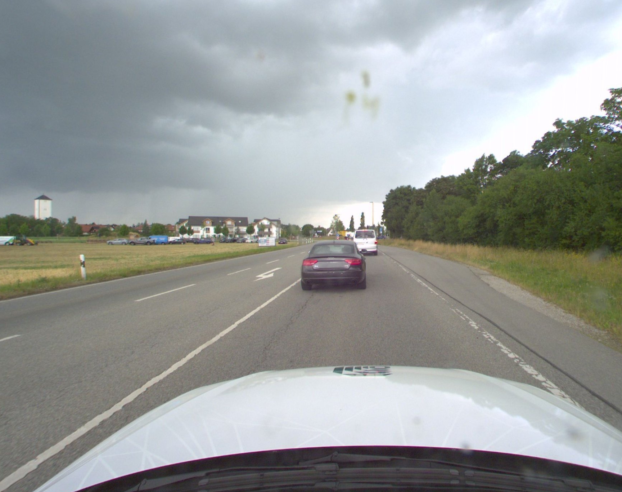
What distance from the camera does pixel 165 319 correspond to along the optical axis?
280 inches

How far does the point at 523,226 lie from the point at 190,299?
78.1 feet

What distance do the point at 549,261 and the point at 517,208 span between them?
959 centimetres

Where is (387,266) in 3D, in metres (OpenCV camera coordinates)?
(3.69, 0.98, 16.23)

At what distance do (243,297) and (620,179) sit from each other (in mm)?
22726

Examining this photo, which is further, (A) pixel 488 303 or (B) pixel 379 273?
(B) pixel 379 273

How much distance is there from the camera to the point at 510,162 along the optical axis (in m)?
44.7

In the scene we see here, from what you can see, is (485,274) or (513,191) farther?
(513,191)

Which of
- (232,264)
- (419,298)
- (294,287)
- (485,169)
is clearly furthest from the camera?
(485,169)

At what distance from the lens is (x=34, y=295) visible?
11451 millimetres

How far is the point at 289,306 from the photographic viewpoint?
7770 millimetres

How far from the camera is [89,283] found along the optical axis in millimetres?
13946

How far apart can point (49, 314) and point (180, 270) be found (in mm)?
10550

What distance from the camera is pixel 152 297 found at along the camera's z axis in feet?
32.9

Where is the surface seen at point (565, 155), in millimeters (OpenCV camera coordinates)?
(25032, -8704, 31010)

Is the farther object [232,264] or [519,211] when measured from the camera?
[519,211]

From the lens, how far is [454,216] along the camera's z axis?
36.6 metres

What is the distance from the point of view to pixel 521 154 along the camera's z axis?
45.1 meters

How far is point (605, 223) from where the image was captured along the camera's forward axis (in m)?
15.1

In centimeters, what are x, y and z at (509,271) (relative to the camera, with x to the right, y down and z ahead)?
(810, 105, 1332)

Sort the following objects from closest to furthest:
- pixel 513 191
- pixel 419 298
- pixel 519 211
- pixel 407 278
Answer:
pixel 419 298, pixel 407 278, pixel 519 211, pixel 513 191

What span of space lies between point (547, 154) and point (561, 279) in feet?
108

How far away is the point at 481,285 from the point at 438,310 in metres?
4.07
